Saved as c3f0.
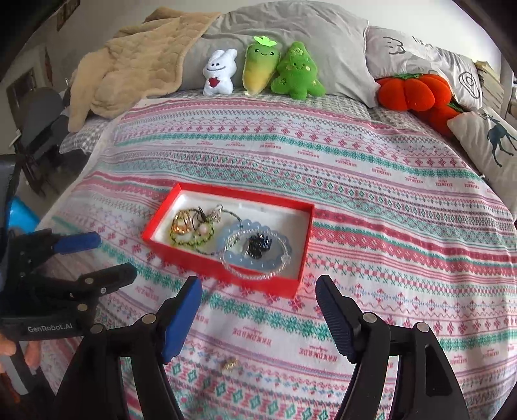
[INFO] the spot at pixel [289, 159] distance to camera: 13.4 inches
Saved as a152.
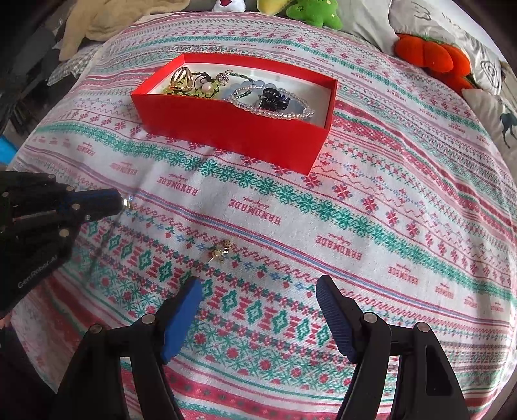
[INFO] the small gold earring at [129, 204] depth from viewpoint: 5.8 inches
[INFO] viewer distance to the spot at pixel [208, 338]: 4.4 inches
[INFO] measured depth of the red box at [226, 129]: 5.8 inches
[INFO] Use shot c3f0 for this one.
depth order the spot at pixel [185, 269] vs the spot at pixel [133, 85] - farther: the spot at pixel [133, 85]
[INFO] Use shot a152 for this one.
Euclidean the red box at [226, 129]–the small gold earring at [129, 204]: 4.2 inches
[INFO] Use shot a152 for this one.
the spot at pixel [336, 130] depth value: 7.6 inches
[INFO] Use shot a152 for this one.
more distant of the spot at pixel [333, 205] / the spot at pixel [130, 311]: the spot at pixel [333, 205]
